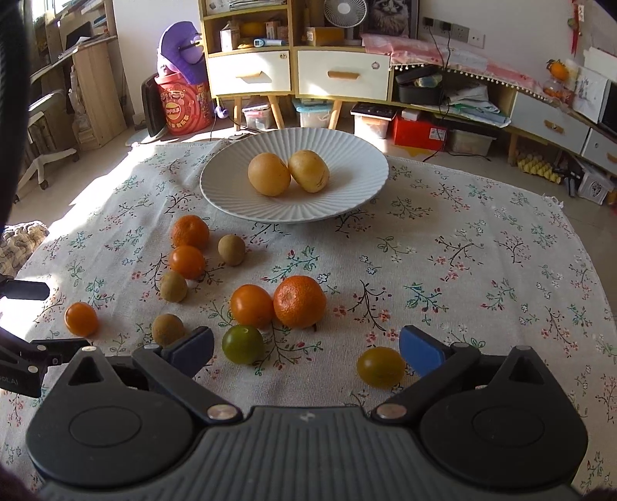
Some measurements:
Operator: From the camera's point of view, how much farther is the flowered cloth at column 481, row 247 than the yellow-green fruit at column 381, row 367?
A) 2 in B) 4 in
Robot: B)
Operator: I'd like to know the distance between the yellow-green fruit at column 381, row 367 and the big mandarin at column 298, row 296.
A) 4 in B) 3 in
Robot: B)
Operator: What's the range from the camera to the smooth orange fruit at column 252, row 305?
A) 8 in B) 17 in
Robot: A)
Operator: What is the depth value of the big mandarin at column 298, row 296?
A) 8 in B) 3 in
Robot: A)
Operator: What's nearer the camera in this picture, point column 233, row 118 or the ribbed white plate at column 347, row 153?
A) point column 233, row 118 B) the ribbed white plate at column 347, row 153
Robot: B)
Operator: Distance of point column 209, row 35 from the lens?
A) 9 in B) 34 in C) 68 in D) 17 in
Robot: B)
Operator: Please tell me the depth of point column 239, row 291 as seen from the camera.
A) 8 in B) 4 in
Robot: A)
